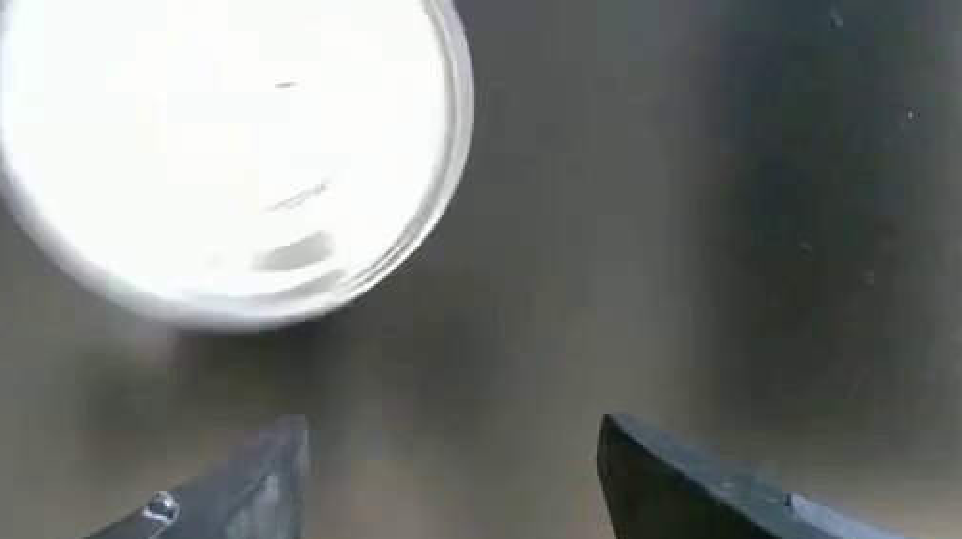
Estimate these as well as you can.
Measured against the claw, the silver-lidded can lies left.
In this camera frame, the fingers aim at the silver-lidded can once they move up.
The approach depth from the fingertips to the silver-lidded can is about 65 millimeters.
